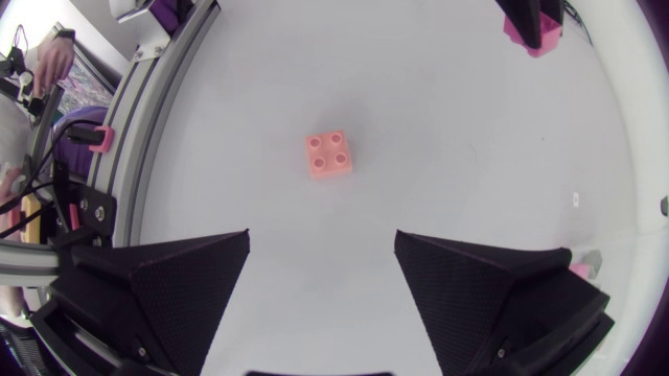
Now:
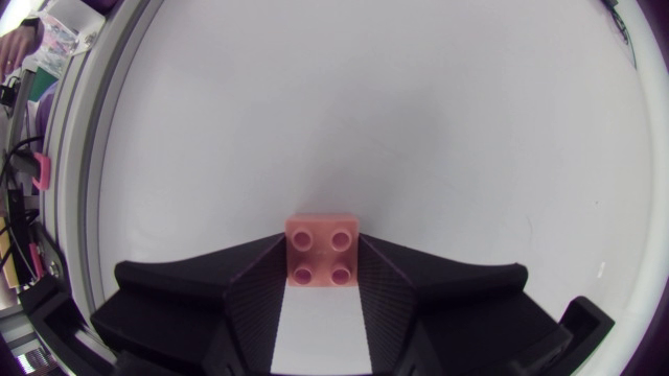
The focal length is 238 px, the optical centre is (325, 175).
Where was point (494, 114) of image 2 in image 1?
[425, 82]
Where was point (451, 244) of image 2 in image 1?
[409, 157]
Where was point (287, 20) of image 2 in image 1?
[295, 46]
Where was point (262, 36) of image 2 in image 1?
[281, 55]
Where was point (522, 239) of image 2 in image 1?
[468, 157]
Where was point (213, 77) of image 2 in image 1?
[253, 78]
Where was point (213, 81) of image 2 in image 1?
[253, 80]
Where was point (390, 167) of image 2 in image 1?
[360, 115]
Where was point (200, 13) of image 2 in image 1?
[237, 42]
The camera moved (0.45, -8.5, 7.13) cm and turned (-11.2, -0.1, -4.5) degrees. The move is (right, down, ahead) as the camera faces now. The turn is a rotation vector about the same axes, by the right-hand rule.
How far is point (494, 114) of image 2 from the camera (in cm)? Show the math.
In image 1: (425, 82)
Lens distortion: too large to triangulate
Depth by eye ≈ 11.5 cm
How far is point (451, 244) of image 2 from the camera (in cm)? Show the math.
In image 1: (409, 157)
Lens distortion: too large to triangulate
Depth by eye ≈ 11.5 cm
